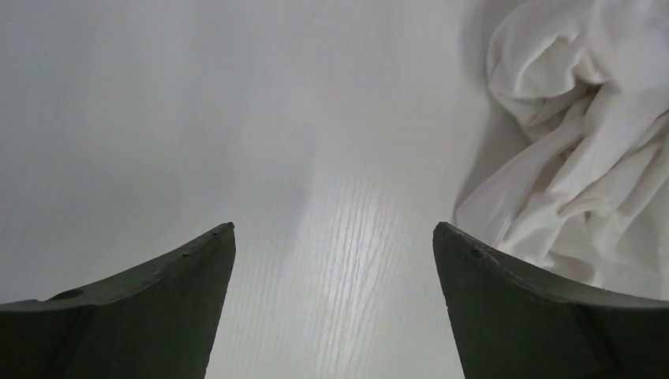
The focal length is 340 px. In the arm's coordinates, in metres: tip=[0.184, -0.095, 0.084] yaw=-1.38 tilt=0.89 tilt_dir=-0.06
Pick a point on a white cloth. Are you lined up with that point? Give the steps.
White cloth: pixel (561, 211)
Going straight down, the gripper lands at: (298, 216)
Error right in the picture ~ 0.193 m
Error up in the picture ~ 0.000 m
Picture right, in the arm's axes = (cos(yaw), sin(yaw)) = (cos(-1.38), sin(-1.38)) = (0.190, -0.982)
Picture up, in the arm's axes = (-sin(yaw), cos(yaw)) = (0.982, 0.190)
Move = error right * picture right + error up * picture up = 0.193 * (0.190, -0.982) + 0.000 * (0.982, 0.190) = (0.037, -0.190) m
Goal = tip + move = (0.184, -0.095) + (0.037, -0.190) = (0.221, -0.285) m
Length of the move = sqrt(0.037**2 + (-0.190)**2) = 0.194 m
Lined up (within 0.02 m)? 0.194 >= 0.02, so no
